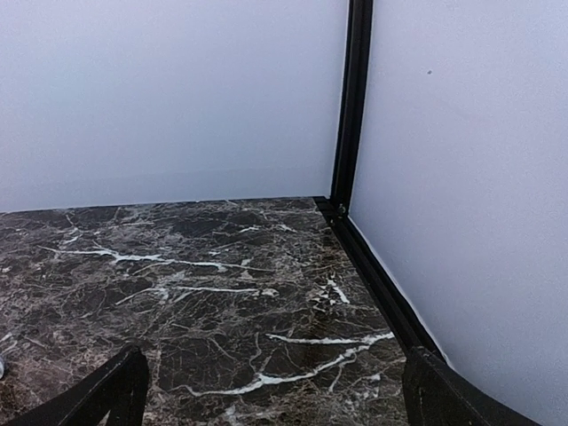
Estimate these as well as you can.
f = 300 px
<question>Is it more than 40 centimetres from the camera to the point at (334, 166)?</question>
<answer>Yes.</answer>
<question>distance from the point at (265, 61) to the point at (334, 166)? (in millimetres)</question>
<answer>Around 218 millimetres.</answer>
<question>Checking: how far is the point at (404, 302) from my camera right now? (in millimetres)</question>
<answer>Around 353 millimetres.</answer>
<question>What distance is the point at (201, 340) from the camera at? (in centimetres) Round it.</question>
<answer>Around 24 centimetres.</answer>
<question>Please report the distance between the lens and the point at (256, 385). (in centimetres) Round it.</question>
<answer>Around 21 centimetres.</answer>
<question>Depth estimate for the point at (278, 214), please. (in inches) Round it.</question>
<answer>Around 18 inches.</answer>
